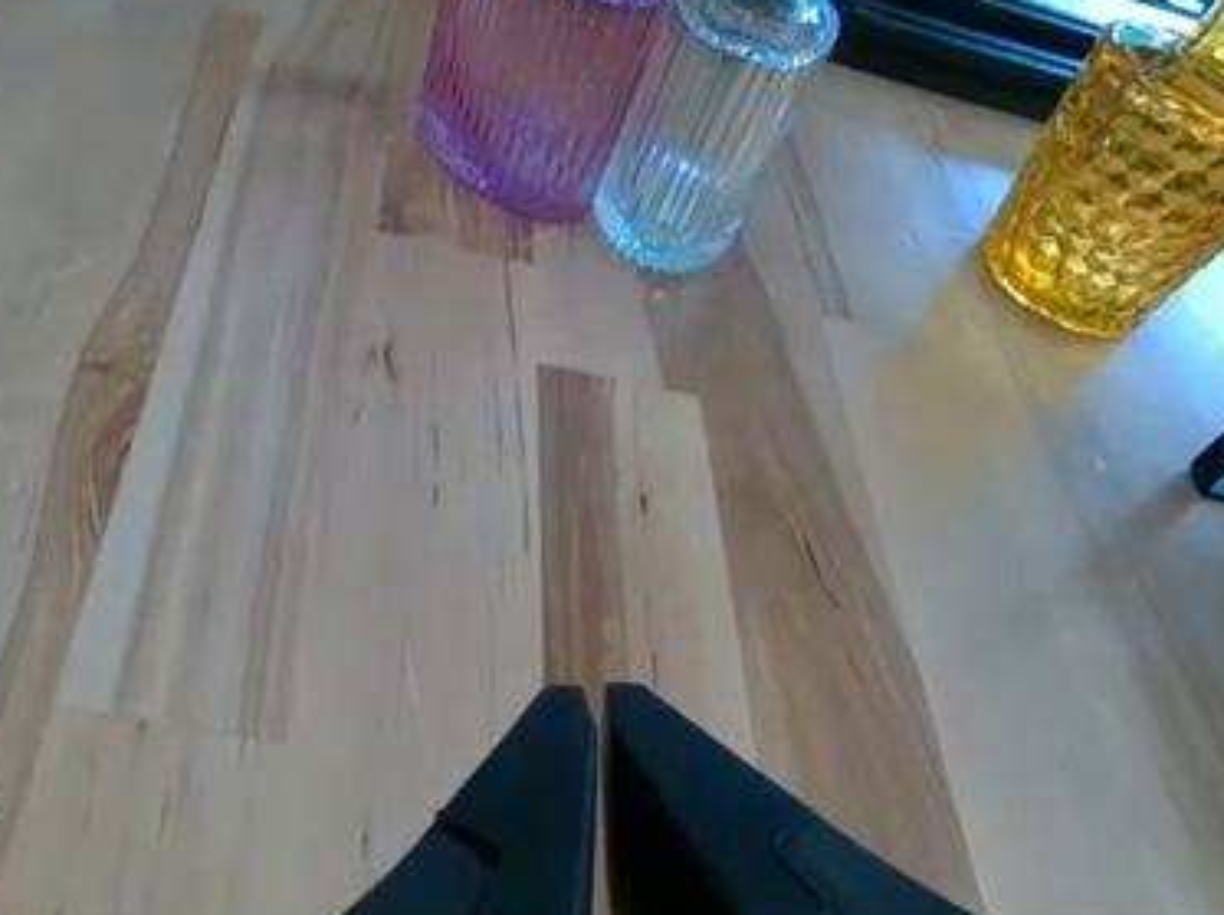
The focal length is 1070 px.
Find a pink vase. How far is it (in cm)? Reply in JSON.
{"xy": [546, 18], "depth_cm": 27.3}
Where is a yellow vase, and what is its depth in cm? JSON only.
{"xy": [1179, 142], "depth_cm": 30.6}
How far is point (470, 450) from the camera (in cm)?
24.4
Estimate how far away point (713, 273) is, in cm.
31.6
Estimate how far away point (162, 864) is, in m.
0.170
